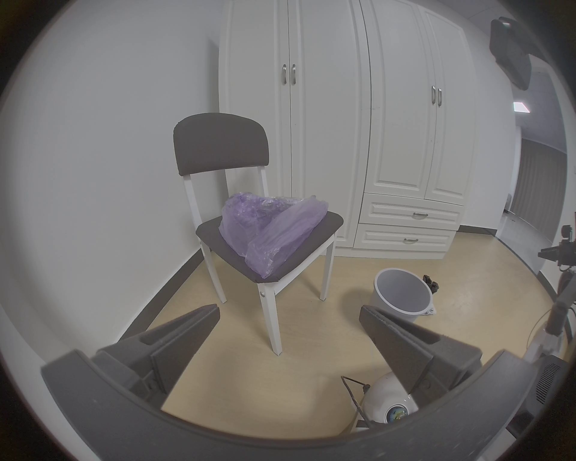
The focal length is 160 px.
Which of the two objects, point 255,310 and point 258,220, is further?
point 255,310

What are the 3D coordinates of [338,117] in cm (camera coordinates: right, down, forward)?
(24.4, -55.5, 63.1)

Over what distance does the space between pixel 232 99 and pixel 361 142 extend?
709 millimetres

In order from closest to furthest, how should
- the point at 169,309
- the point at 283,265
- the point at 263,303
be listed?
1. the point at 283,265
2. the point at 263,303
3. the point at 169,309

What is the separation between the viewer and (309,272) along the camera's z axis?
0.897 metres

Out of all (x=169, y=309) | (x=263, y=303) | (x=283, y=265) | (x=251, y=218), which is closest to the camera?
(x=283, y=265)

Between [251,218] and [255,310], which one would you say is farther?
[255,310]

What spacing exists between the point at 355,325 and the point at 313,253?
0.447 meters

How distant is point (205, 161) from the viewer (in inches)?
17.40

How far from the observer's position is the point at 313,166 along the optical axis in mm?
770

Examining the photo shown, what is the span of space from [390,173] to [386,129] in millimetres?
231

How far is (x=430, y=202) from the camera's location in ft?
2.369

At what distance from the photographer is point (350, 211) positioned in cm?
85.2

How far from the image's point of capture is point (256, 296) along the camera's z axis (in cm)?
74.7

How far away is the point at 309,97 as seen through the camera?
60.7 cm

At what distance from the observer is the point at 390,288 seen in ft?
1.888

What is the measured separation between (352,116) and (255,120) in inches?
19.24

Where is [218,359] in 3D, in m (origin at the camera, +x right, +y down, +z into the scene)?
(-0.263, 0.484, 0.453)

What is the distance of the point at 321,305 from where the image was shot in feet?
2.247

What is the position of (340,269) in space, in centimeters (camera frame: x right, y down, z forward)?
(31.9, 23.4, 90.6)

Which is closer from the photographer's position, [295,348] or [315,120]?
[295,348]

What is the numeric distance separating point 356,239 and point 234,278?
2.563 ft

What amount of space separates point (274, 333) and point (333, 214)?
426mm
